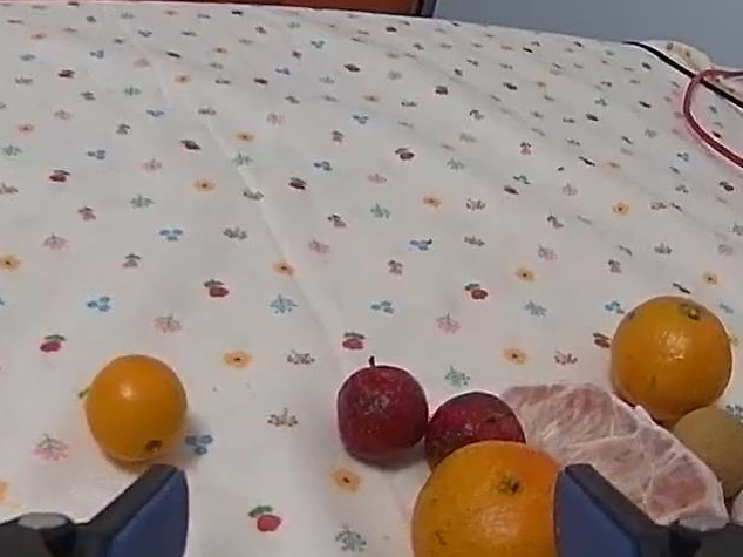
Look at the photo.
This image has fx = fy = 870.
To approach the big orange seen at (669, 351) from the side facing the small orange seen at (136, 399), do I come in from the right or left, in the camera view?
Left

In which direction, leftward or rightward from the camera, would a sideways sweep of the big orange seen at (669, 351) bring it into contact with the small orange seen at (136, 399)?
Leftward

